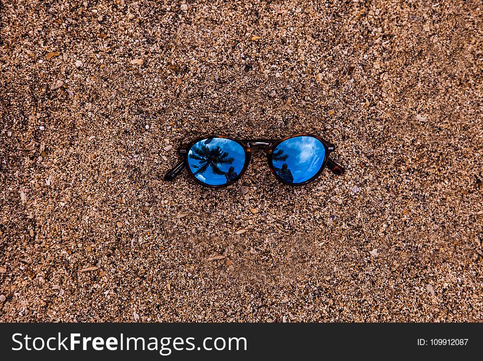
true width of the blue mirrored lens at (216, 160): 5.0 centimetres
gripper opening for the lens rim at (220, 185): 5.8 centimetres
the nose bridge of sunglasses at (258, 145) length estimate: 2.4 centimetres
